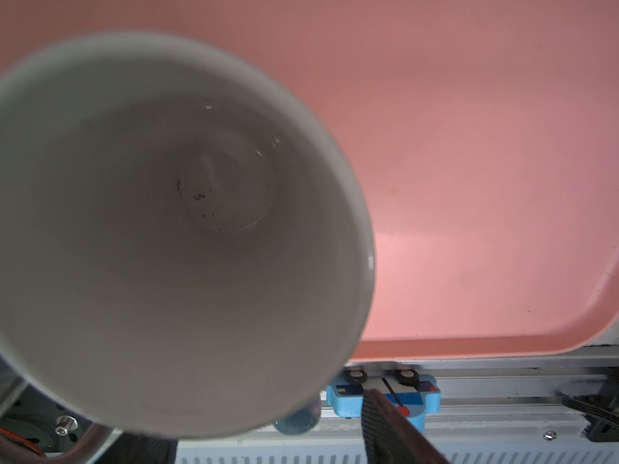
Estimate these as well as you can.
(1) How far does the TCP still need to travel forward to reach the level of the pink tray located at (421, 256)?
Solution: around 8.3 centimeters
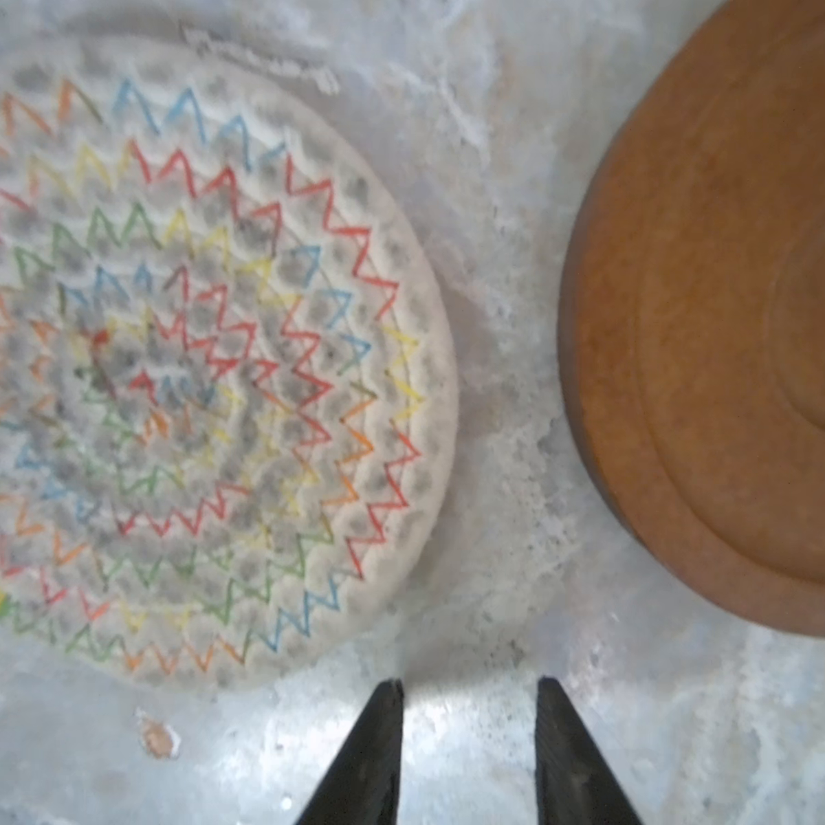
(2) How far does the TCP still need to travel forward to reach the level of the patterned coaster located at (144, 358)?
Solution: around 1.4 centimeters
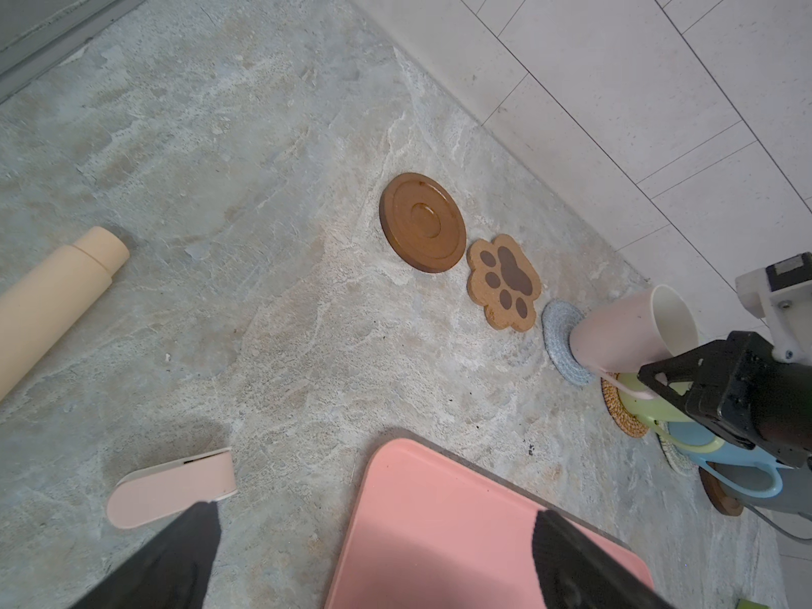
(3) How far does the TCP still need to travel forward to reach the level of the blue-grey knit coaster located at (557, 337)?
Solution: around 31.6 centimeters
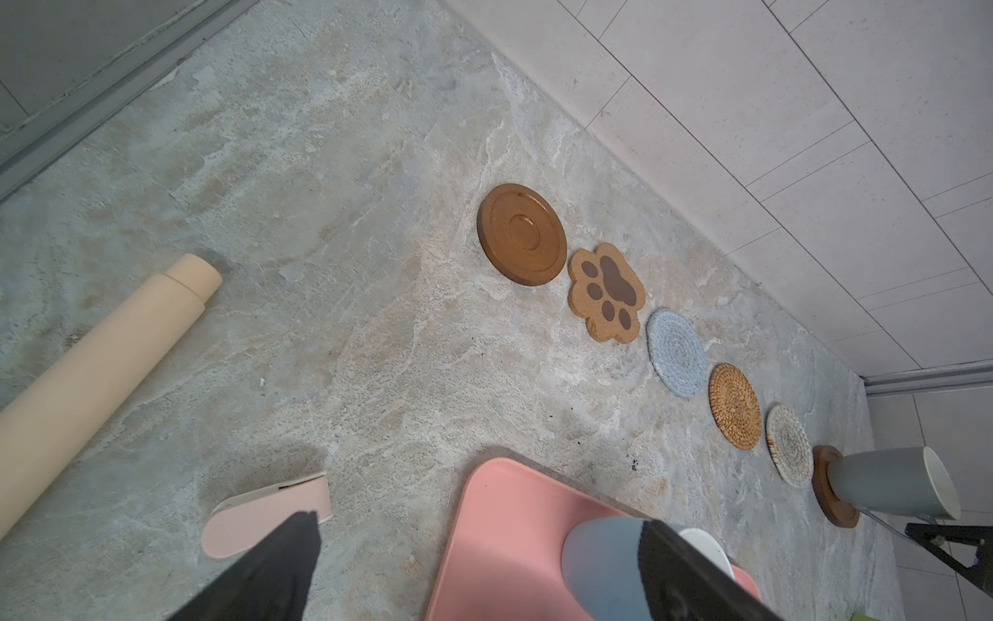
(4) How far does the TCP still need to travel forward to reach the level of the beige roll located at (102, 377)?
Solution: around 8.9 centimeters
